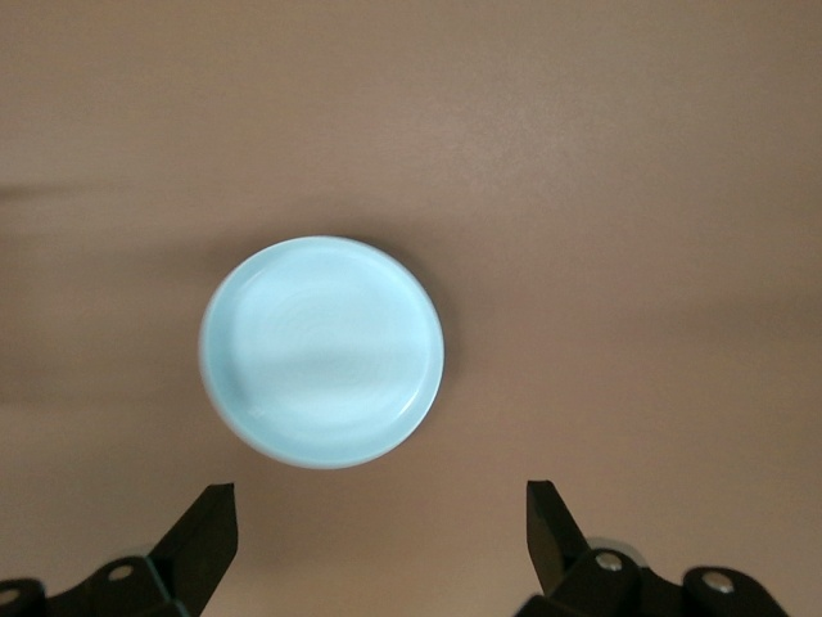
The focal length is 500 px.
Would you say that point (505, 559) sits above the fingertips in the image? No.
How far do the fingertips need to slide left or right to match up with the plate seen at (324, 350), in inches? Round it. 2 inches to the left or so.
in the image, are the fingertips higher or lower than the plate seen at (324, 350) The fingertips are lower in the image.
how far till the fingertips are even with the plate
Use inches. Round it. That'd be 9 inches.
